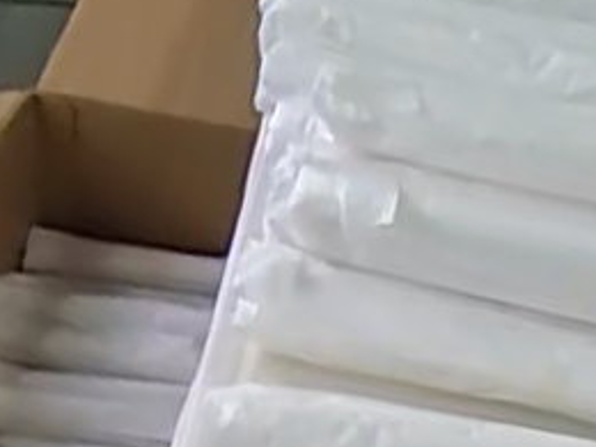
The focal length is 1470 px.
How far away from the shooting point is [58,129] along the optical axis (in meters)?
1.527

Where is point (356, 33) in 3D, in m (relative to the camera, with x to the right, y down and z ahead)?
(0.033, -0.108, 0.826)

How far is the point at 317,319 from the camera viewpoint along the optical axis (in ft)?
2.172

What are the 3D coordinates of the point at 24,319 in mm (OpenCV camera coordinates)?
(-265, 92, 1464)

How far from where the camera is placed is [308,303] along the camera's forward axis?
2.180ft

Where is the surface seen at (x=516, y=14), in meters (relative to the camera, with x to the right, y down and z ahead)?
(0.130, -0.124, 0.858)

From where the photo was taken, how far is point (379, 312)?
0.664 meters

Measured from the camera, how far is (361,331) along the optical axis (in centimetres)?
66.1

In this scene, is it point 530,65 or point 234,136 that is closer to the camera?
point 530,65

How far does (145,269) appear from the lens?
5.144 ft

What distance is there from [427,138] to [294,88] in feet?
0.337

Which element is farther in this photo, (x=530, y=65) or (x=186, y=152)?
(x=186, y=152)

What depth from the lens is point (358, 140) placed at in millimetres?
732

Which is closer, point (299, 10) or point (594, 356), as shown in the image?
point (594, 356)

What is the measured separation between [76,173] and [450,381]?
37.33 inches

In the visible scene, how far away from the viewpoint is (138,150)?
1.505 m

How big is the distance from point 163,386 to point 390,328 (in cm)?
75.5

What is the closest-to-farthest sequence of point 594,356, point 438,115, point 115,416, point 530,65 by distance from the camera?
point 594,356 < point 438,115 < point 530,65 < point 115,416

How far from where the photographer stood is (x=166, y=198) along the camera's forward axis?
152.7 centimetres

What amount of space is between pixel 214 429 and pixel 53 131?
3.138ft

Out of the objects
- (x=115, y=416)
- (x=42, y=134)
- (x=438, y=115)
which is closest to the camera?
(x=438, y=115)

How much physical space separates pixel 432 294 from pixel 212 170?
83.7 cm

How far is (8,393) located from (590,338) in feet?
2.782
